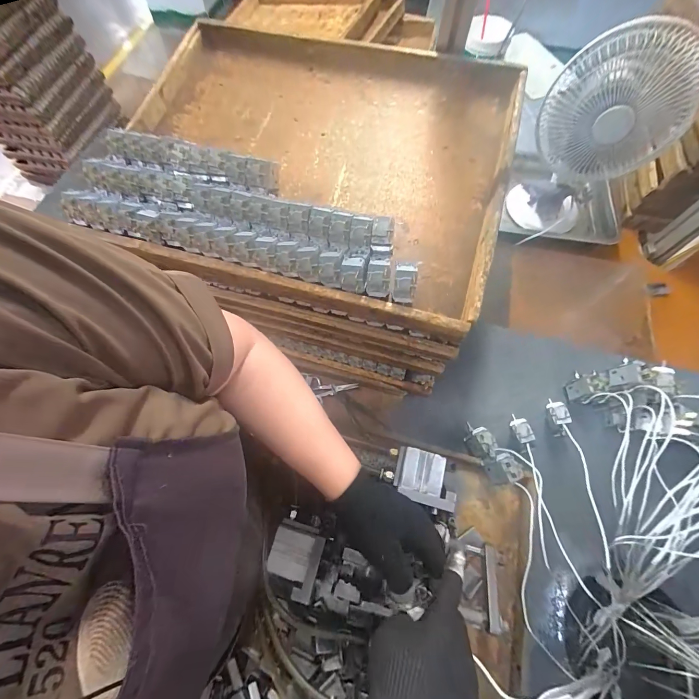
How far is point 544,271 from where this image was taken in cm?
71.2

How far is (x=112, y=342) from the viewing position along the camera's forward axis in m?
0.20

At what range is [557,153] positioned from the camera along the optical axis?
63.6cm

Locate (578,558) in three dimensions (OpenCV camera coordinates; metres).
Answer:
(0.328, 0.300, 0.462)

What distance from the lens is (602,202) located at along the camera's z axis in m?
0.74

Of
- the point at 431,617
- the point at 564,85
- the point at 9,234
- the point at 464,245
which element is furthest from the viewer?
the point at 564,85

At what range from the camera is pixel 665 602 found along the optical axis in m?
0.44

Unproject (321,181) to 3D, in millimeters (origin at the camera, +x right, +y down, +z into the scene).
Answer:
(-38, -226, 436)

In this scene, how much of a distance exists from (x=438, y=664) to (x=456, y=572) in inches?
2.70

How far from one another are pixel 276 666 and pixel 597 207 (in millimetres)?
1030

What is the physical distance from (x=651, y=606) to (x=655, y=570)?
0.223 feet

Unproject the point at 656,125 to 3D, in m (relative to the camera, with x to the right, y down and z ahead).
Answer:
(0.488, -0.356, 0.514)

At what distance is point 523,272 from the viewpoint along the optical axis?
2.315 ft

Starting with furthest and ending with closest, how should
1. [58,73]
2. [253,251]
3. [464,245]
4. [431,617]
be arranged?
[58,73] → [464,245] → [253,251] → [431,617]

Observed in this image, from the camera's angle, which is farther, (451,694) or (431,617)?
(431,617)

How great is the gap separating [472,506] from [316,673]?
0.29 metres

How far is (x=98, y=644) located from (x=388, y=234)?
14.63 inches

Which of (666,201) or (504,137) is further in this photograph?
(666,201)

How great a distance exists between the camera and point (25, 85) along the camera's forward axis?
137.1 cm

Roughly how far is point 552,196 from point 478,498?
0.65 m

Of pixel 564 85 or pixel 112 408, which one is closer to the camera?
pixel 112 408

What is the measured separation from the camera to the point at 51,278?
171 mm

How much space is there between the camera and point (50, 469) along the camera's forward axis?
0.503ft
